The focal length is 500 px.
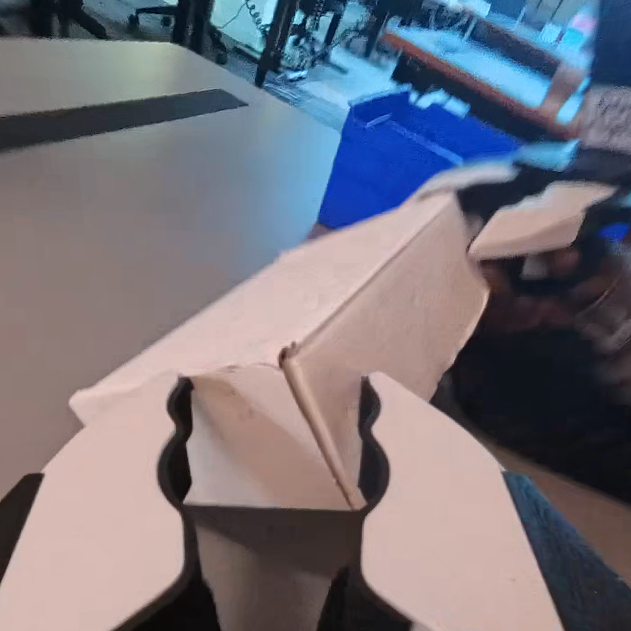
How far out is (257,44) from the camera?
4.48m

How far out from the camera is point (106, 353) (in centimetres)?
26.0

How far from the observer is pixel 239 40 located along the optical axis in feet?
14.71

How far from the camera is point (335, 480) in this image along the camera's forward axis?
0.13m

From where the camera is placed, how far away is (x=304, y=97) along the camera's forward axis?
13.373ft

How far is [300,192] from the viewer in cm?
54.8

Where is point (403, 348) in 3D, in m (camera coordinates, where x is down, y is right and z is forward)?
(0.013, 0.029, 0.171)

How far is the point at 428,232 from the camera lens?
0.21 m

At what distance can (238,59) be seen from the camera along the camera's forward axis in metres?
4.12

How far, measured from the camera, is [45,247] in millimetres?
313
